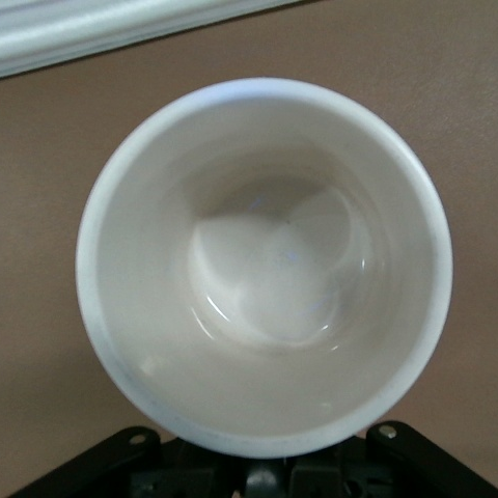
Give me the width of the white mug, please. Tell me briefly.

roughly 9.9 cm

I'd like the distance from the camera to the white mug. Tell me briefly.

About 17.8 cm.

